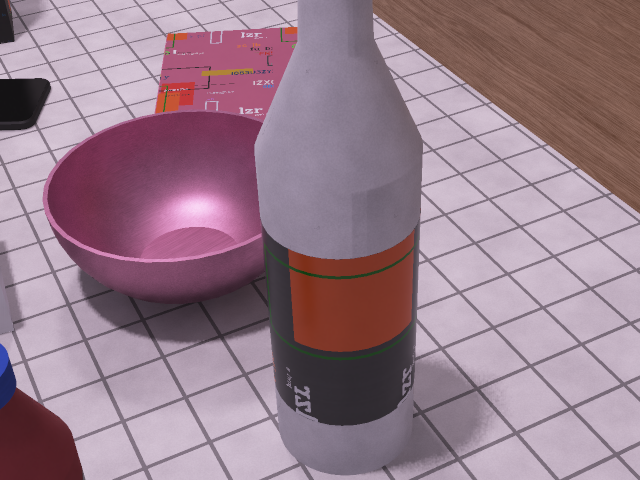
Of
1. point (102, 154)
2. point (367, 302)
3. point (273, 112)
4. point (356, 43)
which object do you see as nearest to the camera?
point (356, 43)

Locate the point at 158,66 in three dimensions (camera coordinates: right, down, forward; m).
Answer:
(-0.149, -0.160, 0.900)

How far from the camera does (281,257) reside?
0.447 metres

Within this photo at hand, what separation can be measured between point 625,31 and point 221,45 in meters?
1.678

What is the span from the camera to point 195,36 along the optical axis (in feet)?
3.015

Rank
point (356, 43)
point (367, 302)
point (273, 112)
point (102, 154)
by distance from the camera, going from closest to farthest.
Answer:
point (356, 43) < point (273, 112) < point (367, 302) < point (102, 154)

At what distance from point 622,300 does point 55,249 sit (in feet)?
1.270

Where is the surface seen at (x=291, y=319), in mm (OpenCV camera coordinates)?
(-14, 38, 467)

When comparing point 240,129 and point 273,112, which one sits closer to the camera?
point 273,112

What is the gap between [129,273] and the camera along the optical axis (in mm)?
573

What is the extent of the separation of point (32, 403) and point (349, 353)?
0.155m

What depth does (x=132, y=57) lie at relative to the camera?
0.915 meters

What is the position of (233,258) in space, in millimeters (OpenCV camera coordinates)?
(-51, 11, 575)

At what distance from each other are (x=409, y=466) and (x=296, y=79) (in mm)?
233

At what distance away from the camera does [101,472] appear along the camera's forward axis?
0.532 metres

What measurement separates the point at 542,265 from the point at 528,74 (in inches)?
63.17

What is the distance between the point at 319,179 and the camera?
410 mm

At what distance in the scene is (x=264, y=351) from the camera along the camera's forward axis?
0.602 metres

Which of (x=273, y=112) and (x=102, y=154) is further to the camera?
(x=102, y=154)

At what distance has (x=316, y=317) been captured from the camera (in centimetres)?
45.7

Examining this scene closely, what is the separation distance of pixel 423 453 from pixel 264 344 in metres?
0.127

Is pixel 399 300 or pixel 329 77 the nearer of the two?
pixel 329 77

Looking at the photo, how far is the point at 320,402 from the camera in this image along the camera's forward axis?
0.493 meters
